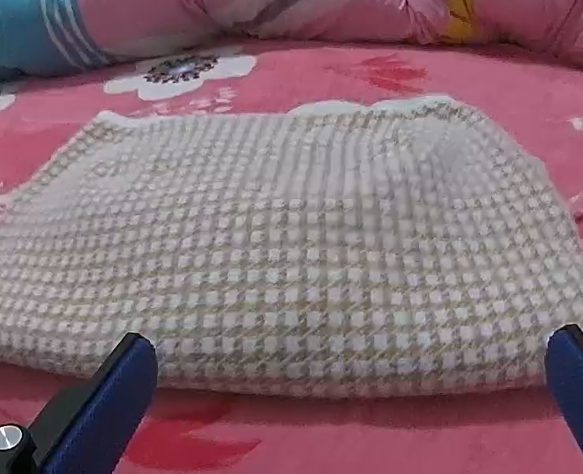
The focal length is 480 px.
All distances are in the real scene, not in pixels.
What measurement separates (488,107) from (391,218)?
32.9 centimetres

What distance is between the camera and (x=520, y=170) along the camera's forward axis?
0.338 metres

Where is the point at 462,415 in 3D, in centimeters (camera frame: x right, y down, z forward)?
(9.2, 10.1, 24.5)

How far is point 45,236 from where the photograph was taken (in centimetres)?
34.3

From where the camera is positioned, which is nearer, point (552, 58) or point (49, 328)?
point (49, 328)

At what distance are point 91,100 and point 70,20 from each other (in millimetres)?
172

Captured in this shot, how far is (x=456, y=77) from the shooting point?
0.621m

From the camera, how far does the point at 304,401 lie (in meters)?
0.267

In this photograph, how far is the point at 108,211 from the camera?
1.114 feet

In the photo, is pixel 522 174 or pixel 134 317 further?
pixel 522 174

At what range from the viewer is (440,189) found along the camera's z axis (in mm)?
324

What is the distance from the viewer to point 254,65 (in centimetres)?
71.4

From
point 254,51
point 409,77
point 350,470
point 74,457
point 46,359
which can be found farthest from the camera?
point 254,51

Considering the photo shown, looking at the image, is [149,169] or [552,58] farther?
[552,58]

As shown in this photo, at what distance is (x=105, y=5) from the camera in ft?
2.332

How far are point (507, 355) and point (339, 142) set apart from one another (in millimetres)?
216

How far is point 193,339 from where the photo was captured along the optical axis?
25.9 centimetres

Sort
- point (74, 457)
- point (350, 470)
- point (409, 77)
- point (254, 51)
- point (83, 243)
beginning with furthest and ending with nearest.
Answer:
point (254, 51)
point (409, 77)
point (83, 243)
point (350, 470)
point (74, 457)

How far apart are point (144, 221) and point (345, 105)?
0.328 meters

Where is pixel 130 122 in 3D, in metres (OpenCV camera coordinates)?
(-0.169, -0.116, 0.475)

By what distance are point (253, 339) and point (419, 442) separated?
10.6 cm

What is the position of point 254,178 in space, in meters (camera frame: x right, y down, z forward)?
(-0.027, -0.041, 0.341)

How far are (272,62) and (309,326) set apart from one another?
56.6cm
